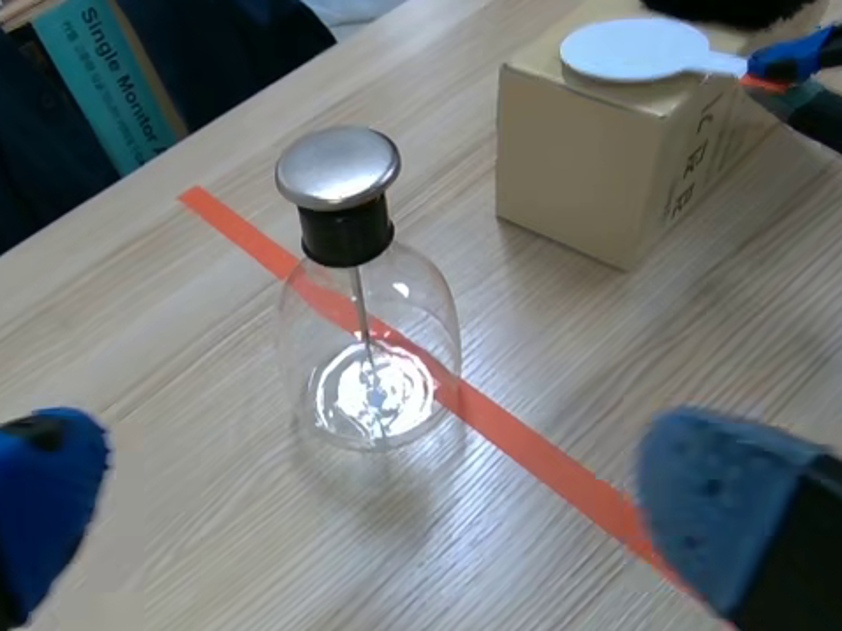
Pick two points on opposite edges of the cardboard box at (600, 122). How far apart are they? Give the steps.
Physical size ≈ 13.2 cm
Edges: (535, 41), (678, 220)
Size in the image = sqrt((678 - 535)^2 + (220 - 41)^2) = 229 px
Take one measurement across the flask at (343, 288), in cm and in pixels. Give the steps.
Physical size ≈ 7.9 cm
Edges: (282, 289), (447, 288)
Size in the image = sqrt((447 - 282)^2 + (289 - 288)^2) = 165 px
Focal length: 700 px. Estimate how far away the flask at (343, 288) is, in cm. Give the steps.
Depth = focal length * physical size / size in the image = 700 * 7.9 / 165 = 33.5 cm
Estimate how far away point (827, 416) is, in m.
0.327
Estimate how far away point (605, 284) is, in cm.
39.9
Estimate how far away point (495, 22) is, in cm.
57.5
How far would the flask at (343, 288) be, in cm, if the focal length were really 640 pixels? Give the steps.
Depth = focal length * physical size / size in the image = 640 * 7.9 / 165 = 30.6 cm
